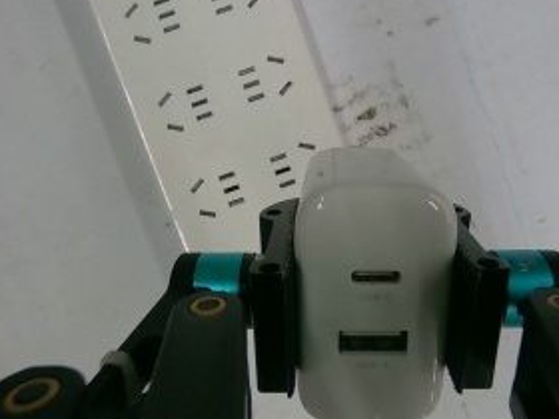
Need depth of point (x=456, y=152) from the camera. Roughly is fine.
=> Approximately 23 centimeters.
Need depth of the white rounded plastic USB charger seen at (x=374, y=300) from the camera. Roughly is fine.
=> Approximately 8 centimeters.
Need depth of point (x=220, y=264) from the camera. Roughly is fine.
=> Approximately 9 centimeters.
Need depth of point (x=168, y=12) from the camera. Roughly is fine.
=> Approximately 20 centimeters.
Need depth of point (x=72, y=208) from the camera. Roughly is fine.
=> Approximately 24 centimeters.
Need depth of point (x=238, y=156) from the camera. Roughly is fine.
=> Approximately 20 centimeters.
